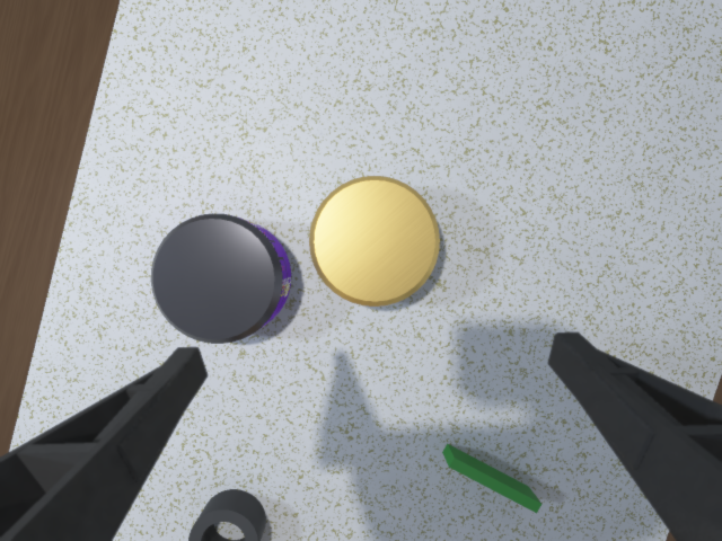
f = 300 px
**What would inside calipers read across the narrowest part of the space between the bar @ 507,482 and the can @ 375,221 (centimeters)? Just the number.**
12.3

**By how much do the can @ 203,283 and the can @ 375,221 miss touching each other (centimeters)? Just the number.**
2.0

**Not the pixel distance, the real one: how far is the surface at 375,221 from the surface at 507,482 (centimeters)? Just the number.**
21.5

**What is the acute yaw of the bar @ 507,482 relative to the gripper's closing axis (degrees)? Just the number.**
31

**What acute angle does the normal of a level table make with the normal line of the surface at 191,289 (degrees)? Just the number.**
0

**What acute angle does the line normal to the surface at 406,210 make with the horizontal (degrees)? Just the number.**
90

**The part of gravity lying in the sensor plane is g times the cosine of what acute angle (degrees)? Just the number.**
88

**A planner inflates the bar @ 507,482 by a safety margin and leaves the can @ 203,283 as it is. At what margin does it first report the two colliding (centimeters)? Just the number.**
16.4

